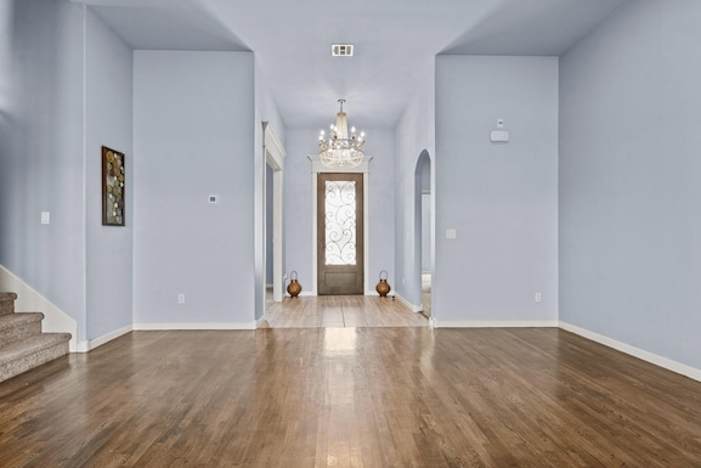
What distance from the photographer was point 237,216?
5.56 m

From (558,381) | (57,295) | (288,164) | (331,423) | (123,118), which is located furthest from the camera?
(288,164)

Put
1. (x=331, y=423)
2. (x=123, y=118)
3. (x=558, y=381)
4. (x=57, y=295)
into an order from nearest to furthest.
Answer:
(x=331, y=423) < (x=558, y=381) < (x=57, y=295) < (x=123, y=118)

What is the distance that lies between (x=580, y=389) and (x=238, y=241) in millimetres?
3798

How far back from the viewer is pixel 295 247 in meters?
9.25

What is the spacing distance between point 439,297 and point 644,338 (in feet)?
6.97

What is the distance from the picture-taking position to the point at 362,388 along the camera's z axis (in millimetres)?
3284

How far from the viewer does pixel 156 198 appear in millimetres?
5520

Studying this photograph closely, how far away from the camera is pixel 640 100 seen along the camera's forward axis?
431cm

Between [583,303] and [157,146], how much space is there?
16.8 ft

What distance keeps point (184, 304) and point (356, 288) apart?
427 cm

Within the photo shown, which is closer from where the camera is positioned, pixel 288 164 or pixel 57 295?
pixel 57 295

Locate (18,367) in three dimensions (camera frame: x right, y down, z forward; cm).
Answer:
(-254, 102, 359)

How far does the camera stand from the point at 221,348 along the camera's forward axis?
455 centimetres

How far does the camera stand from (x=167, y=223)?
553 cm

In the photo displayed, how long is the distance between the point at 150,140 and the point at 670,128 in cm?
520

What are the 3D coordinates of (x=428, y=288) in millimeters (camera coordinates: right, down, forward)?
(1681, 1186, 10328)

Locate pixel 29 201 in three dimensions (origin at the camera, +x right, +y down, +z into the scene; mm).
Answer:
(-2991, -305, 4380)

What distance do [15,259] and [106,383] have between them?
73.2 inches

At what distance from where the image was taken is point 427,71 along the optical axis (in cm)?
613

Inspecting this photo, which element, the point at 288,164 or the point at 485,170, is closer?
the point at 485,170

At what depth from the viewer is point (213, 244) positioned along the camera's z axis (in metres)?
5.54

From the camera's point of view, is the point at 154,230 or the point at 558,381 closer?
the point at 558,381
